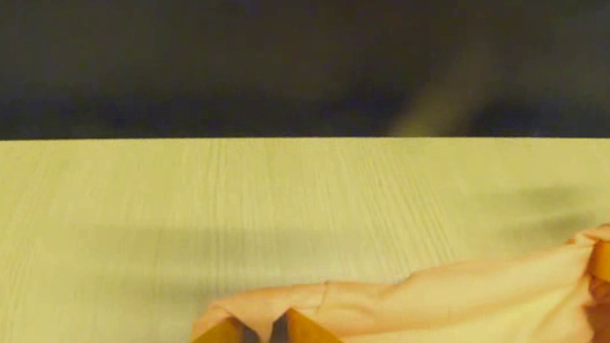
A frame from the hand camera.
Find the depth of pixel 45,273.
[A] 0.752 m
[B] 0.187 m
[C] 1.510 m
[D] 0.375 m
B
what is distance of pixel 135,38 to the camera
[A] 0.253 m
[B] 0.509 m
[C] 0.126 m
A
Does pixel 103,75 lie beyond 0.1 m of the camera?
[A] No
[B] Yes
B
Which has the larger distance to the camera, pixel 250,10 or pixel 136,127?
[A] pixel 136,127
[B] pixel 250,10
A
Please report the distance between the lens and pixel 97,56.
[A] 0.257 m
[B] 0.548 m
A
